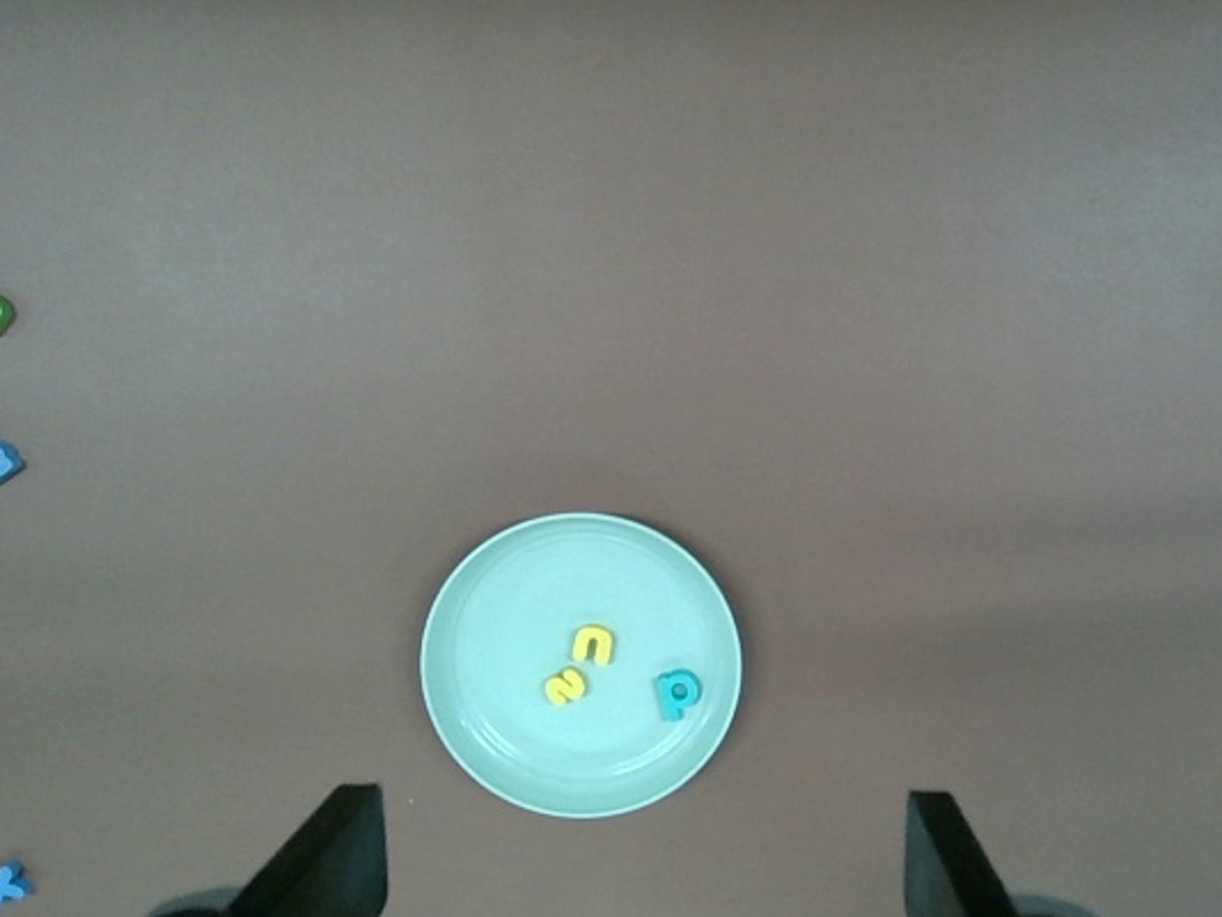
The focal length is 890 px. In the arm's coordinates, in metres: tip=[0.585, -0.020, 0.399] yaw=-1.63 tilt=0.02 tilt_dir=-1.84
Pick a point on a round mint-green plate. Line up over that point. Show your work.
Round mint-green plate: pixel (565, 734)
Where the gripper would land: (673, 505)
Error right in the picture ≈ -0.071 m
Error up in the picture ≈ -0.148 m
Picture right, in the arm's axes = (cos(yaw), sin(yaw)) = (cos(-1.63), sin(-1.63)) = (-0.059, -0.998)
Picture up, in the arm's axes = (-sin(yaw), cos(yaw)) = (0.998, -0.059)
Move = error right × picture right + error up × picture up = -0.071 × (-0.059, -0.998) + (-0.148) × (0.998, -0.059) = (-0.144, 0.080) m
New position = tip + move = (0.585, -0.020) + (-0.144, 0.080) = (0.441, 0.060) m
Distance to move = √((-0.144)² + 0.080²) = 0.165 m
Lined up already (within 0.02 m)? 0.165 ≥ 0.02, so no
